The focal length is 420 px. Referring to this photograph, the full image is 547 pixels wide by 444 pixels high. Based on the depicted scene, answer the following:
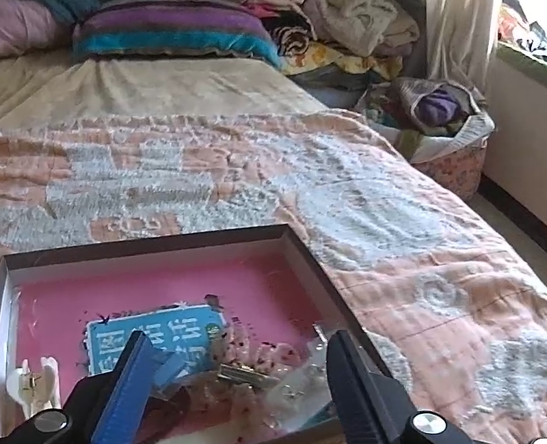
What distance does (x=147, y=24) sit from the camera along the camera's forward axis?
3.474ft

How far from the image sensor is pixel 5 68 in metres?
0.959

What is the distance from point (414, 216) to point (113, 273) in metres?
0.411

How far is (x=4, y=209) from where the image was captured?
1.444 feet

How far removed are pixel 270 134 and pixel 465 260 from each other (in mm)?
405

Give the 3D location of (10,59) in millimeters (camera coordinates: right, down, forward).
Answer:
(-779, -505, 1024)

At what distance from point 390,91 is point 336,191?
1.215 metres

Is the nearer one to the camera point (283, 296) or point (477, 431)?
point (477, 431)

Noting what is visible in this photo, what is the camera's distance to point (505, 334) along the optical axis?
417 mm

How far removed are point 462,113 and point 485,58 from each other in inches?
14.43

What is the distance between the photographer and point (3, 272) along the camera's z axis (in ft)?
1.079

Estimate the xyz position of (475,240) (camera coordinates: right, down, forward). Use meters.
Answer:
(0.293, 0.023, 0.561)

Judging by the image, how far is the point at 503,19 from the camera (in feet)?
5.231

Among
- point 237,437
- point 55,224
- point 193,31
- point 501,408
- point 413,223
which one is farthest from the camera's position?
point 193,31

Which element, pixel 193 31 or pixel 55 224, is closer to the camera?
pixel 55 224

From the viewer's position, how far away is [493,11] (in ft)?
4.874

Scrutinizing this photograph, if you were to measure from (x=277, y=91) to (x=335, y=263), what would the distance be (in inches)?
24.43

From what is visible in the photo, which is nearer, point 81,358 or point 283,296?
point 81,358

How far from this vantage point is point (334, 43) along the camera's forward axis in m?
1.683

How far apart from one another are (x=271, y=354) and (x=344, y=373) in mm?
226

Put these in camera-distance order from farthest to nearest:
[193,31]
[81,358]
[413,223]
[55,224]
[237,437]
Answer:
[193,31] > [413,223] > [55,224] > [81,358] > [237,437]

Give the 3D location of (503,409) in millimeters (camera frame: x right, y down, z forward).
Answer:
(227, 177, 335)

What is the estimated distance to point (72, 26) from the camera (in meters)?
1.076
